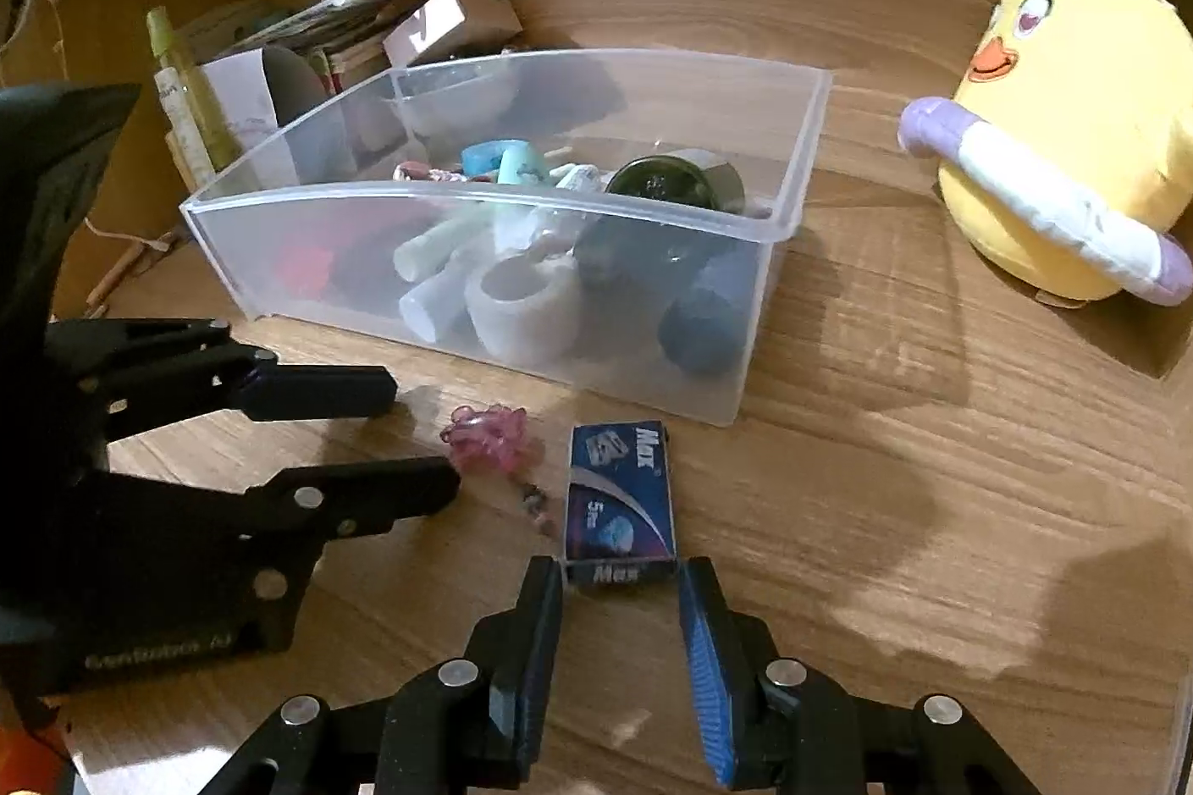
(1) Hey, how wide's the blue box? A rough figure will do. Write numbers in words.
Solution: three centimetres
